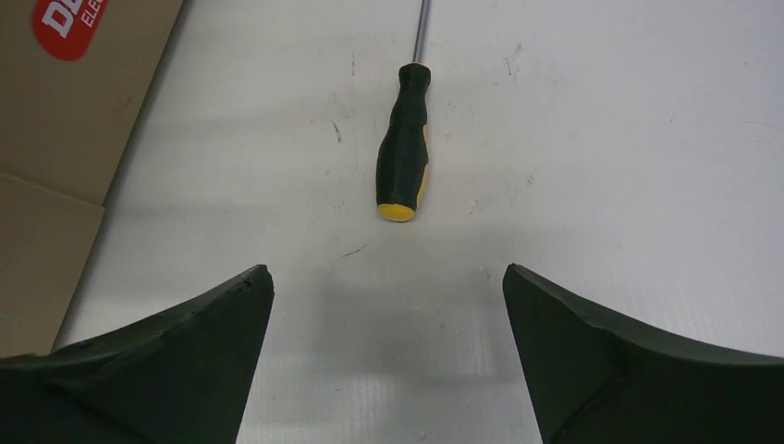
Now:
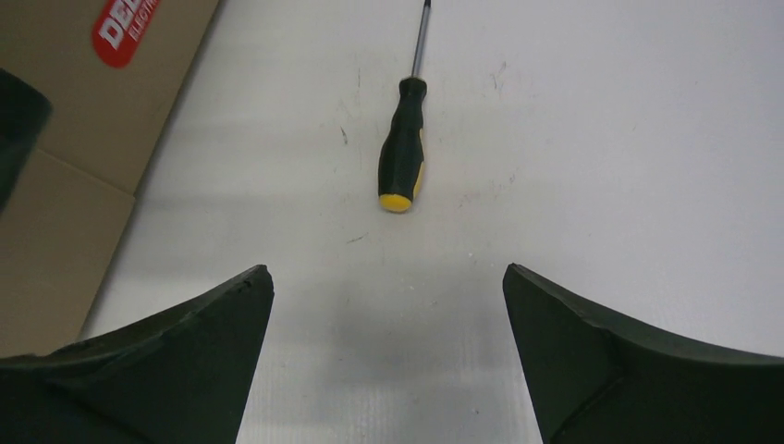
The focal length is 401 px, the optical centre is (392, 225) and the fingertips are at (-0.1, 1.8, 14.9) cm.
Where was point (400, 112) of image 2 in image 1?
[401, 105]
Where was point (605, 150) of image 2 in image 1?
[635, 144]
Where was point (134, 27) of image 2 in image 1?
[87, 11]
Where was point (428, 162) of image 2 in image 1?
[433, 163]
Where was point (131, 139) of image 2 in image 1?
[95, 142]
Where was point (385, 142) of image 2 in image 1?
[383, 141]
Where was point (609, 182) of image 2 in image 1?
[640, 182]
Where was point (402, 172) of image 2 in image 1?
[404, 178]
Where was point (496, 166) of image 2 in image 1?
[510, 166]
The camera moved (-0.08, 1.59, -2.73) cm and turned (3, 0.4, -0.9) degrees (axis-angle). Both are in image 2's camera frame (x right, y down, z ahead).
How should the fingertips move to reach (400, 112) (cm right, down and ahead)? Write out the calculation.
In image 1: (401, 105)
Lens distortion: small
Corrected for the turn = (401, 105) rotated by (-3, -0.4, 0.9) degrees = (400, 128)
Parallax in y = 128 - 112 = 16 px
Pixels from centre = 128 - 225 = -97 px
Depth = (focal length * move down - pixels from centre * move ahead) / parallax = (401 * 1.59 - (-97) * (-2.73)) / 16 = (637.59 - 264.81) / 16 = 372.78 / 16 = 23.3 cm
Right of the camera = (x - centre x) * depth / focal length = (400 - 392) * 23.3 / 401 = 0.5 cm
Down from the camera = (y - centre y) * depth / focal length = (112 - 225) * 23.3 / 401 = -6.6 cm
Offset = (right, down, depth) - fingertips = (0.5, -6.6, 23.3) - (-0.1, 1.8, 14.9) = (0.6, -8.4, 8.4) cm
Between the fingers? no
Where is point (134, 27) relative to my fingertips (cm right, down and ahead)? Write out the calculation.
In image 1: (87, 11)
Lens distortion: small
Corrected for the turn = (87, 11) rotated by (-3, -0.4, 0.9) degrees = (94, 32)
Parallax in x = 94 - 134 = -40 px
Pixels from centre = 94 - 392 = -298 px
Depth = (focal length * move right - pixels from centre * move ahead) / parallax = (401 * (-0.08) - (-298) * (-2.73)) / (-40) = (-32.08 - 813.54) / (-40) = -845.62 / (-40) = 21.1 cm
Right of the camera ≈ -13.8 cm
Down from the camera ≈ -10.6 cm
Offset = (right, down, depth) - fingertips = (-13.8, -10.6, 21.1) - (-0.1, 1.8, 14.9) = (-13.7, -12.4, 6.2) cm
Between the fingers? no
